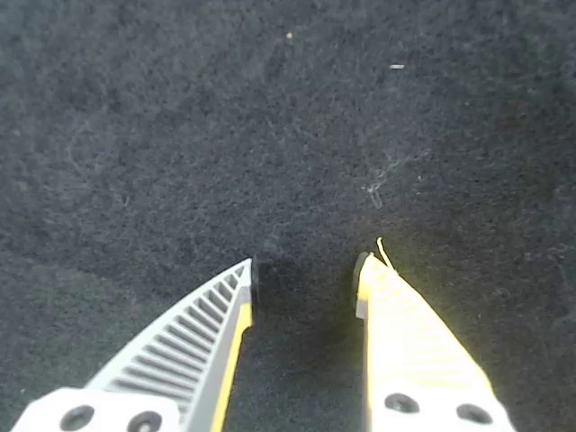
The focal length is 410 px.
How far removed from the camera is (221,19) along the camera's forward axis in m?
0.11

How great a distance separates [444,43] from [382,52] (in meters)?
0.02

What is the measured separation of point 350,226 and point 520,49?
0.226ft

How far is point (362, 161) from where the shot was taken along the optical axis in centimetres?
12.4

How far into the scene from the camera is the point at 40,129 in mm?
124

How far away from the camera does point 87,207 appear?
13.2 centimetres

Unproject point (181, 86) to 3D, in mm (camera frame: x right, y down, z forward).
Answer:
(-31, -38, 119)

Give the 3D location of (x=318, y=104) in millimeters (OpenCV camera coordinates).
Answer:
(9, -33, 119)

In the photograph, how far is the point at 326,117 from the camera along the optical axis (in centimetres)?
12.0

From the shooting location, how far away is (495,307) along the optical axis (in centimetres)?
13.9

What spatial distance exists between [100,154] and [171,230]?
0.03 meters

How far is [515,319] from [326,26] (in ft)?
0.37

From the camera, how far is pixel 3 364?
152 mm

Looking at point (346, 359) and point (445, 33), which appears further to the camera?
point (346, 359)

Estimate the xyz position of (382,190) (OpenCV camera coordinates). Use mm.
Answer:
(30, -8, 127)

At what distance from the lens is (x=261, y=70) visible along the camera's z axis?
4.60 inches

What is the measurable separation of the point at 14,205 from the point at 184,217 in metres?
0.06

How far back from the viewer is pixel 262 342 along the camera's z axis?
0.484 feet

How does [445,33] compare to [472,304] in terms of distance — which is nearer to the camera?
[445,33]

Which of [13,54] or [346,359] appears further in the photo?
[346,359]
